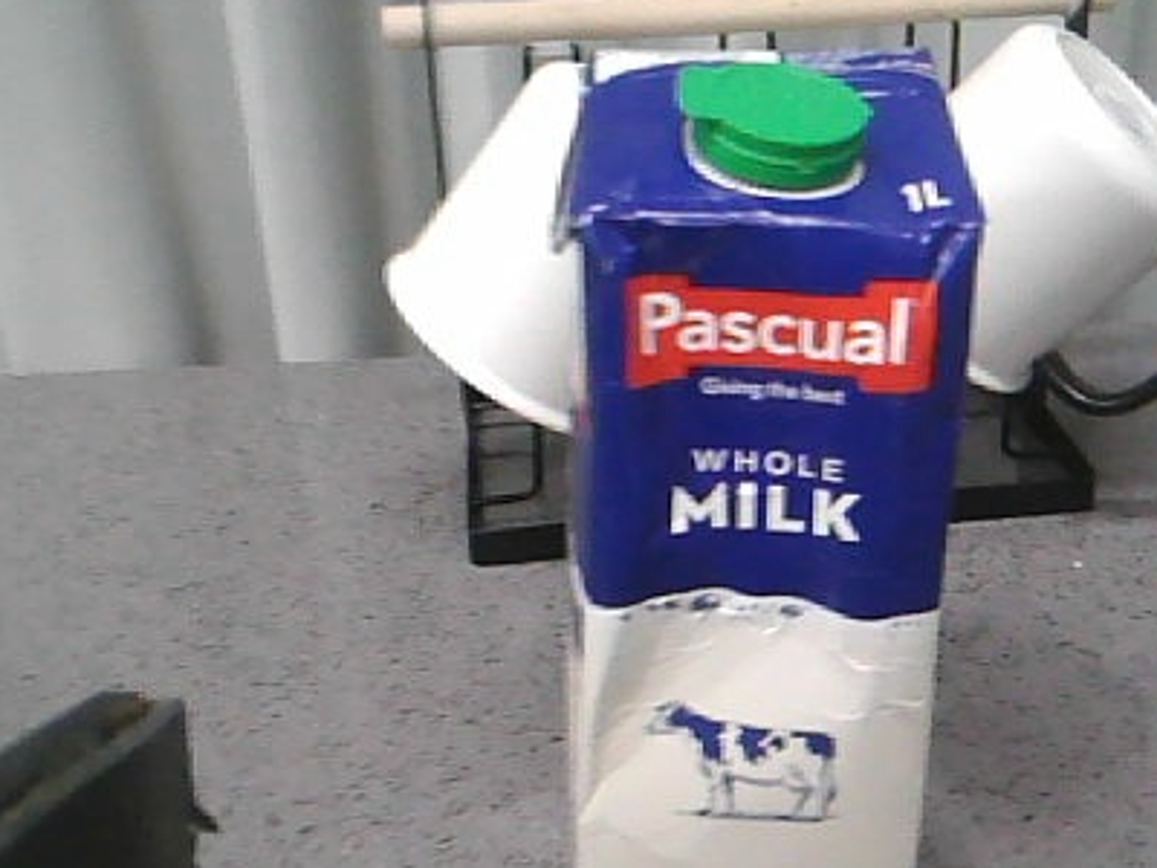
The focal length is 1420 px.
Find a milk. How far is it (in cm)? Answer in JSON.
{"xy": [776, 328], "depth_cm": 24.4}
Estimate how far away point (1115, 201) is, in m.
0.423
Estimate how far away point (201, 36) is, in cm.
59.4
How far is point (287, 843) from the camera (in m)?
0.374
